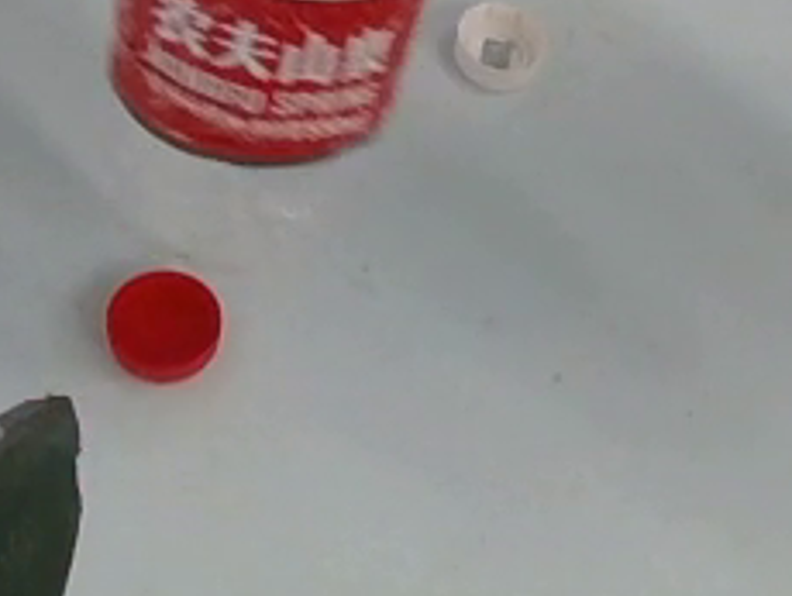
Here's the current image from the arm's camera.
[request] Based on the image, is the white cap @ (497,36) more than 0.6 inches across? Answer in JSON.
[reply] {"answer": true}
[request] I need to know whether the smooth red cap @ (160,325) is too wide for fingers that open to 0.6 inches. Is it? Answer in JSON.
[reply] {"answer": true}
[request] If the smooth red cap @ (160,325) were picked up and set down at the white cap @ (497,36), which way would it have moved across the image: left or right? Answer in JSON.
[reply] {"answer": "right"}
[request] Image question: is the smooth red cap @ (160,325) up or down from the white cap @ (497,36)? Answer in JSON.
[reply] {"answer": "down"}
